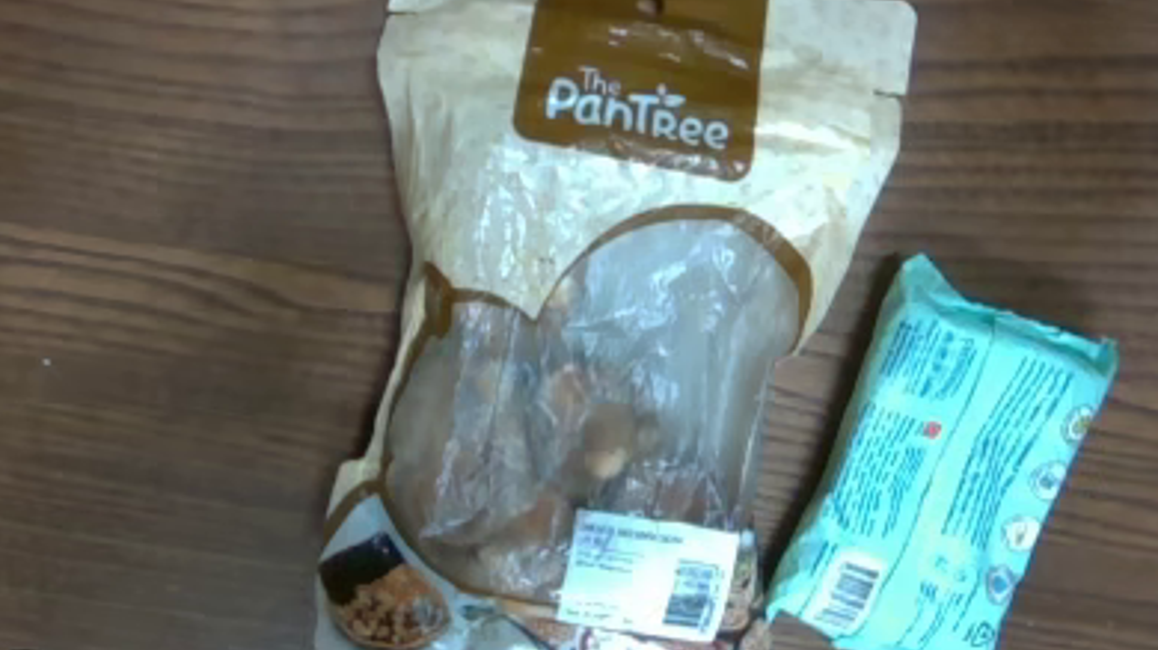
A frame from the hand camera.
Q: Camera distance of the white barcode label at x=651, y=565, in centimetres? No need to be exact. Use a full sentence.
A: The white barcode label at x=651, y=565 appears at a camera distance of 29 cm.
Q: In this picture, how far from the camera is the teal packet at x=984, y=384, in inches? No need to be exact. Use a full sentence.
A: Seen from the camera, the teal packet at x=984, y=384 lies at a depth of 12 in.
